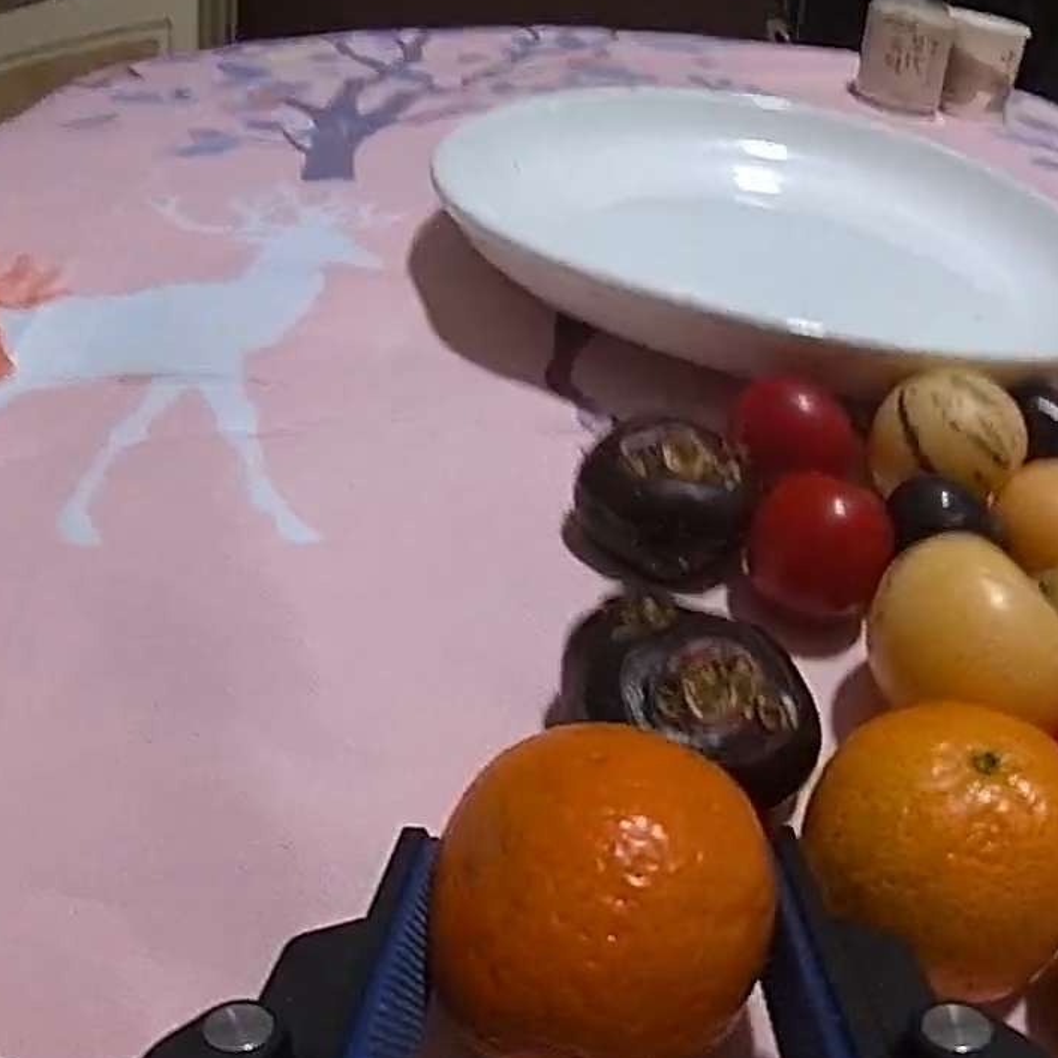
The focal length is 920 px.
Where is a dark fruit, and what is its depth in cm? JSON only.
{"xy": [661, 489], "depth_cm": 19.0}
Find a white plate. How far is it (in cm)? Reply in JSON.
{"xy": [736, 231], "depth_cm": 33.0}
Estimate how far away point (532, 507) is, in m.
0.210
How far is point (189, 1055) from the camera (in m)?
0.068
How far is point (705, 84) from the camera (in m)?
0.549
